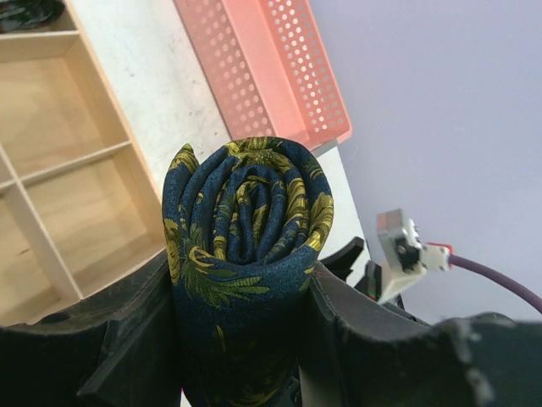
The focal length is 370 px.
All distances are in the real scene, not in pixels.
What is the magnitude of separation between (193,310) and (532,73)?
2.268 feet

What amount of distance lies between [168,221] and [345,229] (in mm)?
643

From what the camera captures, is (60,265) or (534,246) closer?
(60,265)

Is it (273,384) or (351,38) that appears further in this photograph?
(351,38)

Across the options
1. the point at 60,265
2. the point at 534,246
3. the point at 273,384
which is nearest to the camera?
the point at 273,384

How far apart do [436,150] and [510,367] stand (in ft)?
2.430

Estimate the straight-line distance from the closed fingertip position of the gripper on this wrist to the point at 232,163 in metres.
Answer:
0.042

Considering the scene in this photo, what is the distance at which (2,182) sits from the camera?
28.0cm

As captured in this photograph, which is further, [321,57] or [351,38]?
[351,38]

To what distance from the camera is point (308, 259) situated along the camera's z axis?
0.099 m

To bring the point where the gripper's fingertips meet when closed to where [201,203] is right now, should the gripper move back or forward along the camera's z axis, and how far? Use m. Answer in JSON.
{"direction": "back", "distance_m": 0.039}

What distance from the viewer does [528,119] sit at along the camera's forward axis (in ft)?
1.995

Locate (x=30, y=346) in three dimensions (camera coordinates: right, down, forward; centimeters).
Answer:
(-3.0, 1.8, 4.3)

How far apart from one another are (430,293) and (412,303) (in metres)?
0.051

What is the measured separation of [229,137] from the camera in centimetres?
52.4

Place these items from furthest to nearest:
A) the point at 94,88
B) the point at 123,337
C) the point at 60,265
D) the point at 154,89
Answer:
the point at 154,89 > the point at 94,88 > the point at 60,265 > the point at 123,337

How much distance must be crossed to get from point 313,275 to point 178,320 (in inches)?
1.64

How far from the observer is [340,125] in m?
0.634

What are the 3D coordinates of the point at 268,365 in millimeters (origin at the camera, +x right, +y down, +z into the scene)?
(-1, 47, 106)

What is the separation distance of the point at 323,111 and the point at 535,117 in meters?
0.335

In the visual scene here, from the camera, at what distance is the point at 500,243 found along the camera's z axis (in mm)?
684

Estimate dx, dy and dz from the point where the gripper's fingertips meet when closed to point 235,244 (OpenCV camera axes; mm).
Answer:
(2, -7, -40)

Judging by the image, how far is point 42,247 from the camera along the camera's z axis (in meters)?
0.305

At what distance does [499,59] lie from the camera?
60.8 cm

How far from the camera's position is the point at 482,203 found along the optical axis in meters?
0.684

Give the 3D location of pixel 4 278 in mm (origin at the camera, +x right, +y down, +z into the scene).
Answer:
(-223, 63, 292)

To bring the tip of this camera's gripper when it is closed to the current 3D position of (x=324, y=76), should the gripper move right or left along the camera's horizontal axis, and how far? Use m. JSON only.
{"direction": "right", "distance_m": 0.101}
